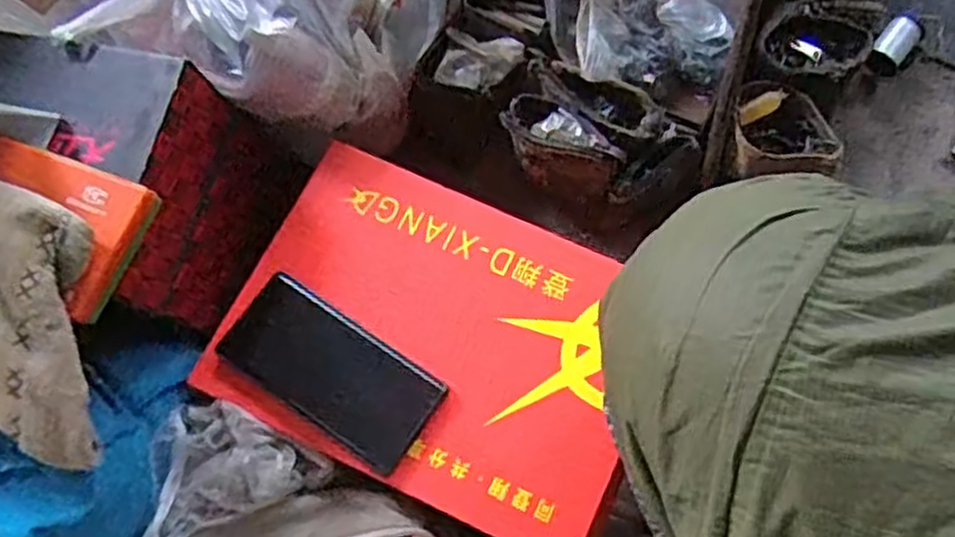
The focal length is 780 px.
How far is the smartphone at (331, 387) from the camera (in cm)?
57.6
